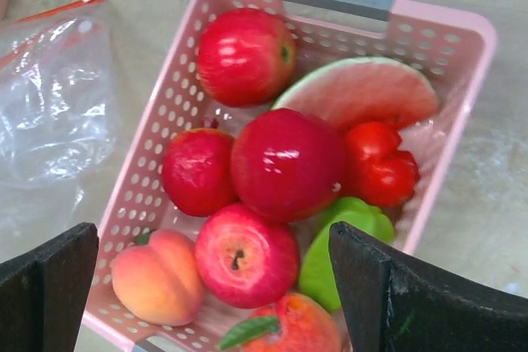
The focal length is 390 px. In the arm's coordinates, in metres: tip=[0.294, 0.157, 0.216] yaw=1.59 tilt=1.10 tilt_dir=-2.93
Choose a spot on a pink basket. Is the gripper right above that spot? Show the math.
Pink basket: at (446, 43)
Spot straight below the gripper: (282, 242)
Error right in the image ≈ 0.113 m
Error up in the image ≈ 0.128 m
Image right, in the arm's axes = (cos(yaw), sin(yaw)) = (cos(1.59), sin(1.59)) = (-0.019, 1.000)
Image up, in the arm's axes = (-sin(yaw), cos(yaw)) = (-1.000, -0.019)
Move = error right × image right + error up × image up = 0.113 × (-0.019, 1.000) + 0.128 × (-1.000, -0.019) = (-0.130, 0.111) m
Goal = tip + move = (0.294, 0.157) + (-0.130, 0.111) = (0.164, 0.268) m
Distance to move = √((-0.130)² + 0.111²) = 0.171 m
Lined up (within 0.02 m)? 0.171 ≥ 0.02, so no
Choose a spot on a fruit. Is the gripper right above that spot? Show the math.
Fruit: at (247, 46)
Spot straight below the gripper: (282, 242)
Error right in the image ≈ -0.017 m
Error up in the image ≈ 0.141 m
Image right, in the arm's axes = (cos(yaw), sin(yaw)) = (cos(1.59), sin(1.59)) = (-0.019, 1.000)
Image up, in the arm's axes = (-sin(yaw), cos(yaw)) = (-1.000, -0.019)
Move = error right × image right + error up × image up = -0.017 × (-0.019, 1.000) + 0.141 × (-1.000, -0.019) = (-0.141, -0.020) m
Goal = tip + move = (0.294, 0.157) + (-0.141, -0.020) = (0.153, 0.137) m
Distance to move = √((-0.141)² + (-0.020)²) = 0.142 m
Lined up (within 0.02 m)? 0.142 ≥ 0.02, so no
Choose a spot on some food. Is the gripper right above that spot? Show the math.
Food: at (156, 282)
Spot straight below the gripper: (282, 242)
Error right in the image ≈ -0.094 m
Error up in the image ≈ -0.028 m
Image right, in the arm's axes = (cos(yaw), sin(yaw)) = (cos(1.59), sin(1.59)) = (-0.019, 1.000)
Image up, in the arm's axes = (-sin(yaw), cos(yaw)) = (-1.000, -0.019)
Move = error right × image right + error up × image up = -0.094 × (-0.019, 1.000) + (-0.028) × (-1.000, -0.019) = (0.030, -0.093) m
Goal = tip + move = (0.294, 0.157) + (0.030, -0.093) = (0.324, 0.064) m
Distance to move = √(0.030² + (-0.093)²) = 0.098 m
Lined up (within 0.02 m)? 0.098 ≥ 0.02, so no
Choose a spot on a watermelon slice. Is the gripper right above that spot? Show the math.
Watermelon slice: at (351, 91)
Spot straight below the gripper: (282, 242)
Error right in the image ≈ 0.052 m
Error up in the image ≈ 0.108 m
Image right, in the arm's axes = (cos(yaw), sin(yaw)) = (cos(1.59), sin(1.59)) = (-0.019, 1.000)
Image up, in the arm's axes = (-sin(yaw), cos(yaw)) = (-1.000, -0.019)
Move = error right × image right + error up × image up = 0.052 × (-0.019, 1.000) + 0.108 × (-1.000, -0.019) = (-0.109, 0.050) m
Goal = tip + move = (0.294, 0.157) + (-0.109, 0.050) = (0.185, 0.207) m
Distance to move = √((-0.109)² + 0.050²) = 0.120 m
Lined up (within 0.02 m)? 0.120 ≥ 0.02, so no
